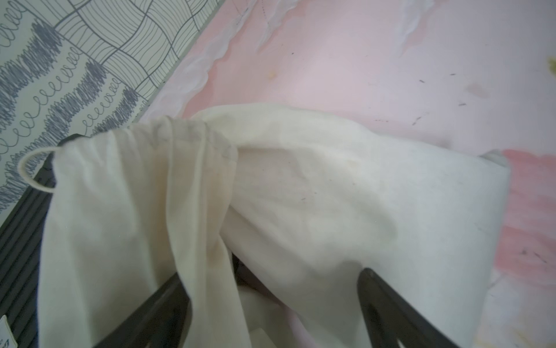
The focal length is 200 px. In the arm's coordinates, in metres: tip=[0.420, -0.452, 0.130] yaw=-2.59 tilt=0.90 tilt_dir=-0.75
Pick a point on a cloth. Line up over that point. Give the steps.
Cloth: pixel (323, 198)
Spot straight below the gripper: (284, 276)
Error right in the image: about 0.026 m
Error up in the image: about 0.038 m
Image right, in the arm's axes = (cos(yaw), sin(yaw)) = (cos(-2.59), sin(-2.59)) = (-0.852, -0.524)
Image up, in the arm's axes = (-sin(yaw), cos(yaw)) = (0.524, -0.852)
Move = error right * image right + error up * image up = 0.026 * (-0.852, -0.524) + 0.038 * (0.524, -0.852) = (-0.002, -0.046) m
Target = tip + move = (0.420, -0.452) + (-0.002, -0.046) = (0.418, -0.498) m
Distance to move = sqrt((-0.002)^2 + (-0.046)^2) = 0.046 m
Lined up before the move (within 0.02 m)? 0.046 >= 0.02, so no
